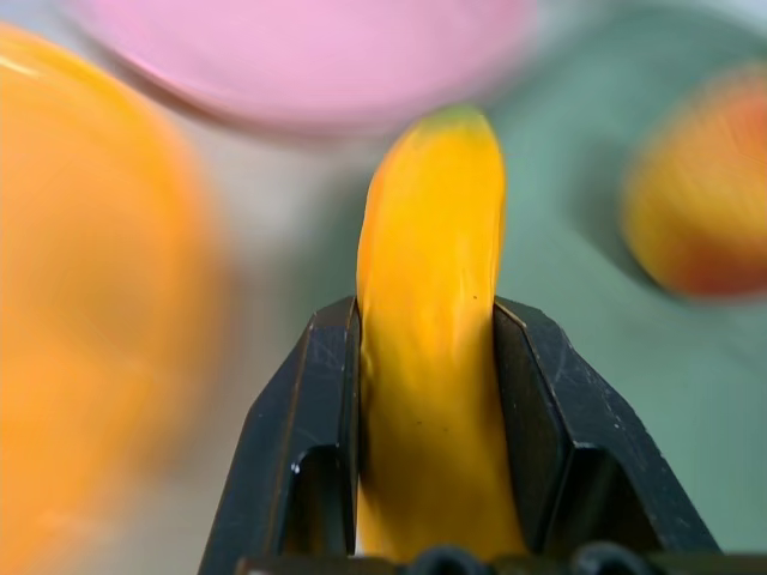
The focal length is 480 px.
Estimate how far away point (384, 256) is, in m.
0.09
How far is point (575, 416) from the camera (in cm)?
6.1
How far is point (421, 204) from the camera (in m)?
0.09
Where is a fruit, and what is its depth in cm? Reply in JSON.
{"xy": [435, 478], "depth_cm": 7.3}
